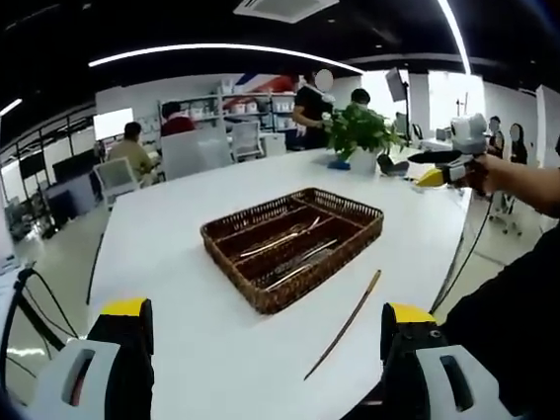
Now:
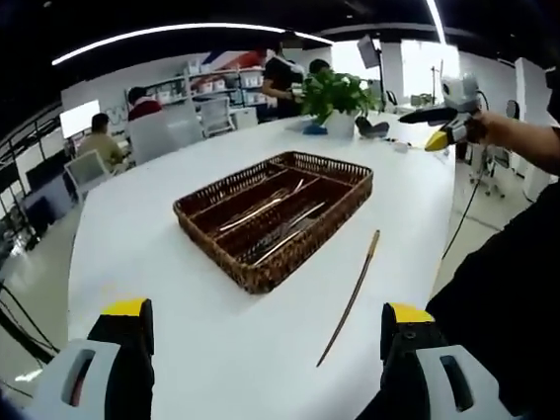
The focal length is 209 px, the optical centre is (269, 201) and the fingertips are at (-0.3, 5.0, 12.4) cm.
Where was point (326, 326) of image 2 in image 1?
[318, 346]
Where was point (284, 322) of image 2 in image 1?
[285, 340]
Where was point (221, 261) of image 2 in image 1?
[238, 283]
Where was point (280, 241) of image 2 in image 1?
[291, 272]
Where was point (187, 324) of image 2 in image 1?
[200, 333]
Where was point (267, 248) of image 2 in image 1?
[279, 276]
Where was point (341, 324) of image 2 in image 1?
[332, 346]
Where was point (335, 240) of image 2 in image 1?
[339, 276]
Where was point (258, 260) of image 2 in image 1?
[269, 286]
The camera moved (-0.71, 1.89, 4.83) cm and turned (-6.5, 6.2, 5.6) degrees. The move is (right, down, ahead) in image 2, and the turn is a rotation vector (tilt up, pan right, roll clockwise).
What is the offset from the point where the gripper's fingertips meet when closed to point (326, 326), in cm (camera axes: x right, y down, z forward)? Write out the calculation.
Same point in image 1: (318, 346)
Lens distortion: too large to triangulate
Estimated depth ≈ 19.9 cm
Right of the camera ≈ 6.4 cm
Down from the camera ≈ 14.1 cm
Offset = (right, down, depth) - fingertips = (6.4, 14.1, 19.9) - (-0.3, 5.0, 12.4) = (6.7, 9.1, 7.5) cm
Would closing now pinch that exact spot? no
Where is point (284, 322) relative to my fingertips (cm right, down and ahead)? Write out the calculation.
Same point in image 1: (285, 340)
Lens distortion: too large to triangulate
Estimated depth ≈ 21.1 cm
Right of the camera ≈ 1.8 cm
Down from the camera ≈ 13.8 cm
Offset = (right, down, depth) - fingertips = (1.8, 13.8, 21.1) - (-0.3, 5.0, 12.4) = (2.1, 8.8, 8.7) cm
Would closing now pinch that exact spot? no
